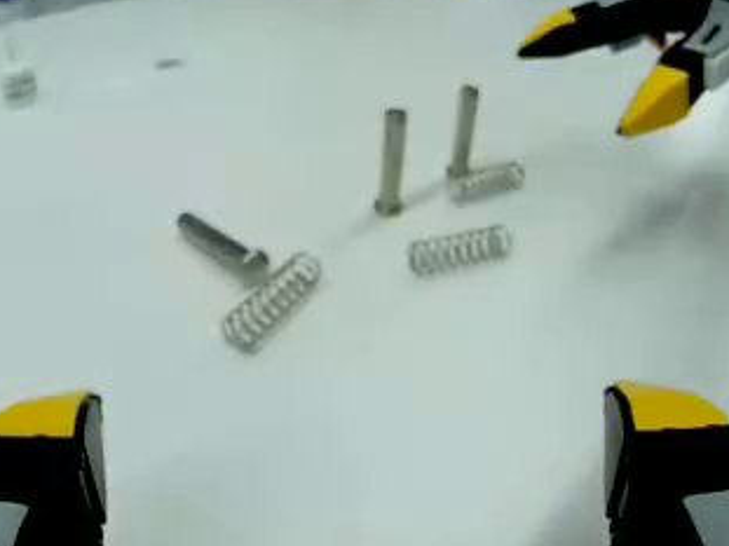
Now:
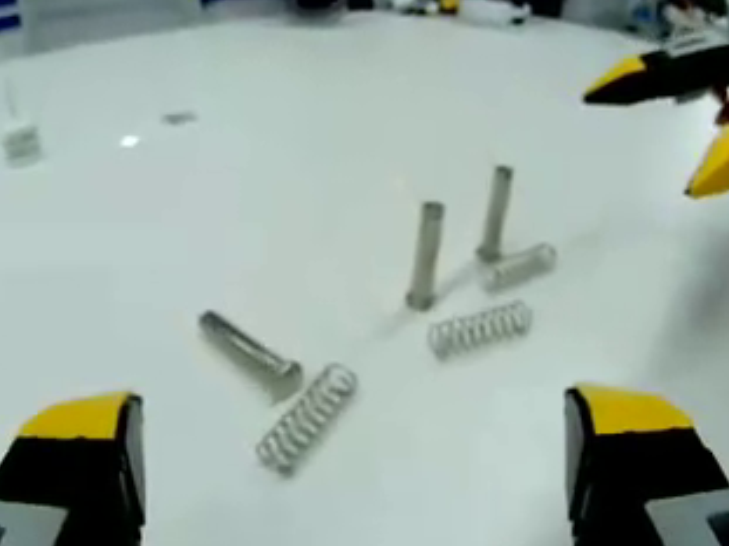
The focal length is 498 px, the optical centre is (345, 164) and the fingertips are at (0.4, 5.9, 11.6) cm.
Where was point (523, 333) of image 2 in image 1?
[501, 258]
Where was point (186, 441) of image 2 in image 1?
[160, 341]
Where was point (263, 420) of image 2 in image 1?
[230, 303]
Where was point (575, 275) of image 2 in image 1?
[543, 194]
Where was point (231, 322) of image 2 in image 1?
[205, 221]
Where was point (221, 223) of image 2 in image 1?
[203, 147]
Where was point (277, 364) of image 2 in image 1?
[242, 252]
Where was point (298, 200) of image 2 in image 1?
[278, 126]
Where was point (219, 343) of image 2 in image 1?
[193, 239]
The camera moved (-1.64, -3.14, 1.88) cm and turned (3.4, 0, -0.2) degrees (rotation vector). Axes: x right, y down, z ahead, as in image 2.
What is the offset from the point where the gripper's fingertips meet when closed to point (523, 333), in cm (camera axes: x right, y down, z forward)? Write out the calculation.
In image 1: (501, 258)
Lens distortion: too large to triangulate
Depth ≈ 23.2 cm
Right of the camera ≈ 9.1 cm
Down from the camera ≈ 8.6 cm
From the fingertips = (right, down, depth) − fingertips = (9.1, 8.6, 23.2) − (0.4, 5.9, 11.6) = (8.7, 2.7, 11.6) cm
Between the fingers? no
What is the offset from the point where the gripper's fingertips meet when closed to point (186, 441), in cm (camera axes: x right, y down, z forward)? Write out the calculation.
In image 1: (160, 341)
Lens distortion: too large to triangulate
Depth ≈ 16.8 cm
Right of the camera ≈ -6.3 cm
Down from the camera ≈ 11.0 cm
From the fingertips = (right, down, depth) − fingertips = (-6.3, 11.0, 16.8) − (0.4, 5.9, 11.6) = (-6.7, 5.1, 5.2) cm
Between the fingers? no
